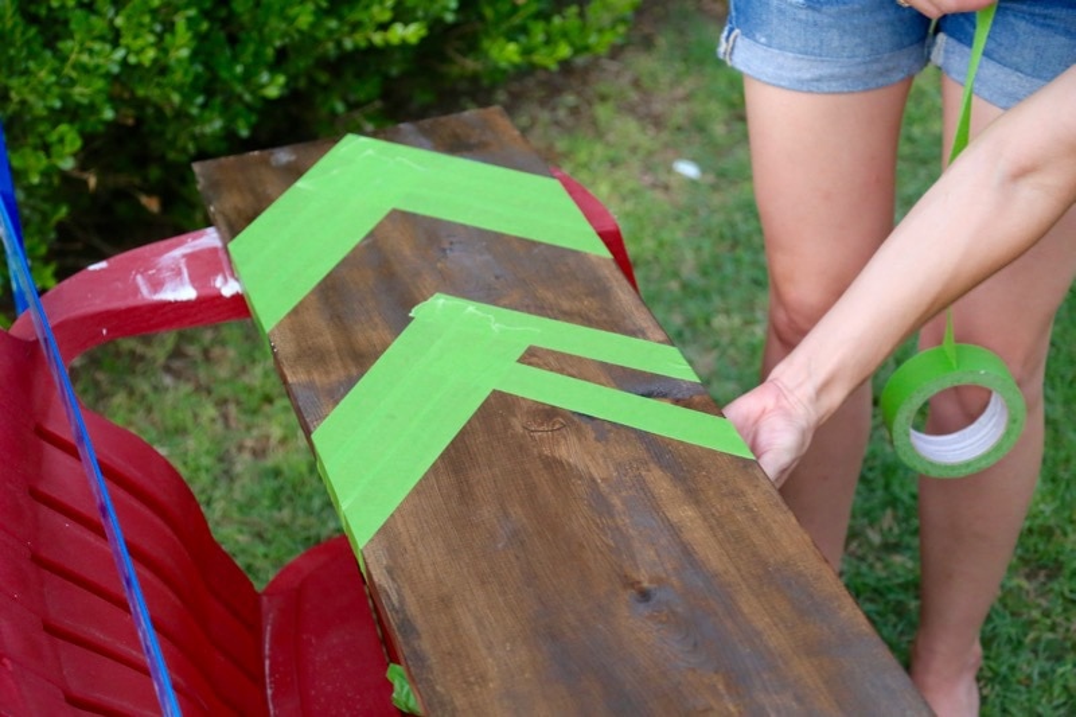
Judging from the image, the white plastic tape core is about 0.08 metres long.
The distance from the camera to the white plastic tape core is 1.50 metres.
